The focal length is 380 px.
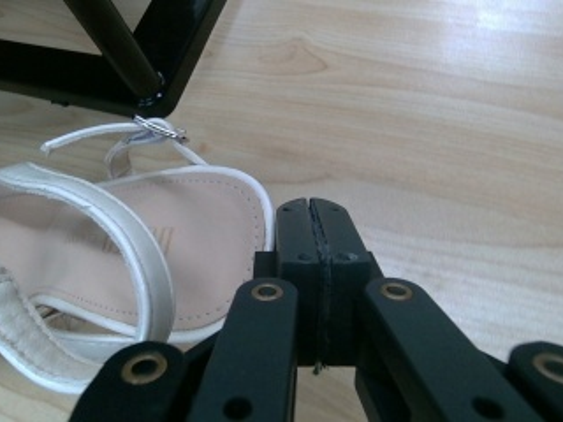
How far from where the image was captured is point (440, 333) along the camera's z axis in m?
0.06

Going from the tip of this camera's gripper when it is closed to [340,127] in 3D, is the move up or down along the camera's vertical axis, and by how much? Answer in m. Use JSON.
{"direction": "up", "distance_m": 0.048}

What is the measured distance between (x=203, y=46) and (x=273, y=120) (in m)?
0.07

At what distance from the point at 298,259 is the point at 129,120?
0.549 ft

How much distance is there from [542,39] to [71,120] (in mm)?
254

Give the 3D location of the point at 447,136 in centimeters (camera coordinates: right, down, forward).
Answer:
(7.8, -3.5, 17.9)

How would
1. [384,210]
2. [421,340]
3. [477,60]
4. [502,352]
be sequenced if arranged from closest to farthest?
[421,340]
[502,352]
[384,210]
[477,60]

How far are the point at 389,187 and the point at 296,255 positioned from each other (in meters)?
0.10

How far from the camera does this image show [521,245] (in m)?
0.16

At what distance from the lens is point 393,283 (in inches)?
3.04

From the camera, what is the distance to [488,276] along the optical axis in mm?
154

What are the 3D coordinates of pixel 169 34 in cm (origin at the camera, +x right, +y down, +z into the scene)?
(-6.3, -10.0, 21.4)

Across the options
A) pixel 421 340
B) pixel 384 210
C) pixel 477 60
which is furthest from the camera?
pixel 477 60

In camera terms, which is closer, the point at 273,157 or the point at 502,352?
the point at 502,352

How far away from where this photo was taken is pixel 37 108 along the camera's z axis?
223 mm

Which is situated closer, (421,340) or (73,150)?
(421,340)

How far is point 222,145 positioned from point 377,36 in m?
0.10

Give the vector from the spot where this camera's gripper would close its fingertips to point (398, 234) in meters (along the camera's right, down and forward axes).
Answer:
(0.043, 0.004, 0.053)

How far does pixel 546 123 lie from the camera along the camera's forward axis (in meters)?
0.17

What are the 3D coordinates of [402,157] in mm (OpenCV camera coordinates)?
(56, -25, 178)

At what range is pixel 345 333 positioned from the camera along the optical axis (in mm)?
81

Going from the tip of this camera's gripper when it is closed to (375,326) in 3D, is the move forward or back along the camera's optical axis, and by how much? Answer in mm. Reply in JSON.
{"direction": "back", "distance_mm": 44}

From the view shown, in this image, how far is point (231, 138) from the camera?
196 millimetres

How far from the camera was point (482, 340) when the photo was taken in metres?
0.15

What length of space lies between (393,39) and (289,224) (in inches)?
6.03

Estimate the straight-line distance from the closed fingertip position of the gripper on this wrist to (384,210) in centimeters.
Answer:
6.9

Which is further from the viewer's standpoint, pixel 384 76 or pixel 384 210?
pixel 384 76
